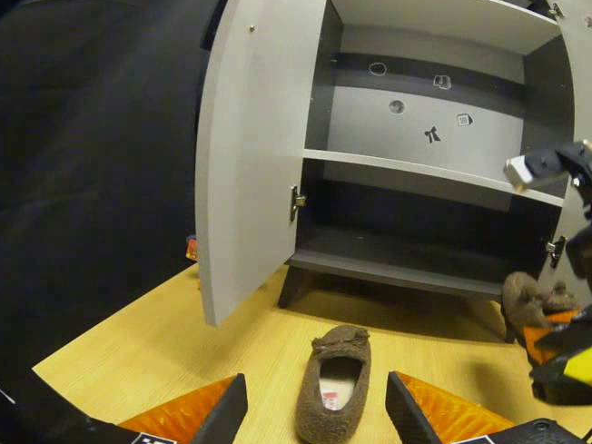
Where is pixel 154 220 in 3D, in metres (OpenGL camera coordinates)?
(-0.450, 0.018, -0.849)

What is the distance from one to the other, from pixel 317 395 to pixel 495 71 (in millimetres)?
846

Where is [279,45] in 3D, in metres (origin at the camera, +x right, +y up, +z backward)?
(-0.028, 0.246, -0.295)

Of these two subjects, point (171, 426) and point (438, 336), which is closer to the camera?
point (171, 426)

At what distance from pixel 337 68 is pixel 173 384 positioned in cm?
78.1

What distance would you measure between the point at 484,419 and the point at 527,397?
1.334 feet

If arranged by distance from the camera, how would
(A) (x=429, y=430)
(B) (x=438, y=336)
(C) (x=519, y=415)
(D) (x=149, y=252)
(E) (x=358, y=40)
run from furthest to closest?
(D) (x=149, y=252) → (E) (x=358, y=40) → (B) (x=438, y=336) → (C) (x=519, y=415) → (A) (x=429, y=430)

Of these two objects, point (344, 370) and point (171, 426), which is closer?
point (171, 426)

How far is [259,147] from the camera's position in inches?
12.25

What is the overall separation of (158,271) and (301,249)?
0.59m

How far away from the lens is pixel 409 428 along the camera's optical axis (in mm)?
84

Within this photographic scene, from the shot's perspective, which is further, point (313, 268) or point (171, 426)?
point (313, 268)

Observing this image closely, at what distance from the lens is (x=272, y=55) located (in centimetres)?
28.6

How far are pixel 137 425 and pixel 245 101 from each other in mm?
290

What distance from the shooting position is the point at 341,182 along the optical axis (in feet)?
2.25

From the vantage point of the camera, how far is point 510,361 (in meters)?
0.35

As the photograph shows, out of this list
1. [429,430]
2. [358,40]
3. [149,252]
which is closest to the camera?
[429,430]

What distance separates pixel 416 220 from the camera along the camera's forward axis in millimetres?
666

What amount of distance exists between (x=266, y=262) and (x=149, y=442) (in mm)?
335

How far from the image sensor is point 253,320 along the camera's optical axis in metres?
0.49

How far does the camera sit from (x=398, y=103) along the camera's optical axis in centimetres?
60.6

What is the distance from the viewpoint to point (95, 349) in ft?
1.12

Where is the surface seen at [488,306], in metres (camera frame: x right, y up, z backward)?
(0.451, -0.216, -0.544)
